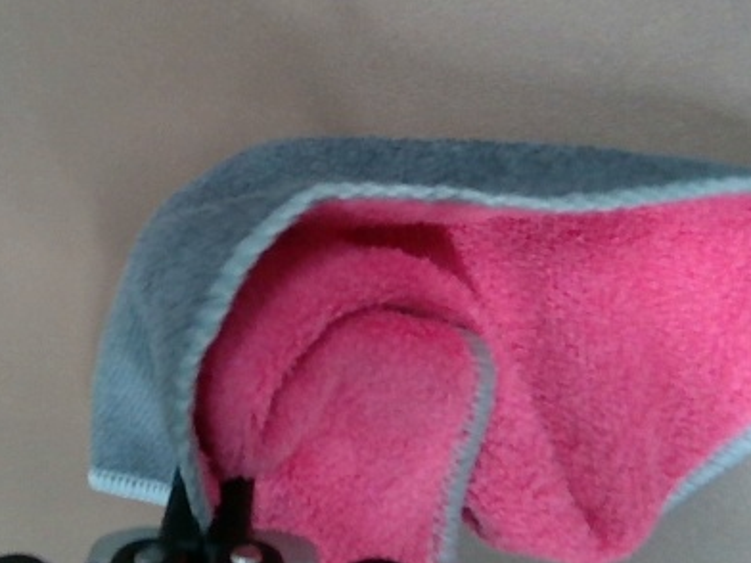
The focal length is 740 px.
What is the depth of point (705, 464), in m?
0.17
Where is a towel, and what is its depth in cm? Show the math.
Position in the image: (518, 343)
Edge pixels: (478, 534), (496, 144)
Size in pixels = sqrt((496 - 478)^2 + (534 - 144)^2) = 390 px
Real size ≈ 9.3 cm
Distance = focal length * real size / size in pixels = 740 * 9.3 / 390 = 17.6 cm
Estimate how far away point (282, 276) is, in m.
0.16
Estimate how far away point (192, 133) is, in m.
0.19
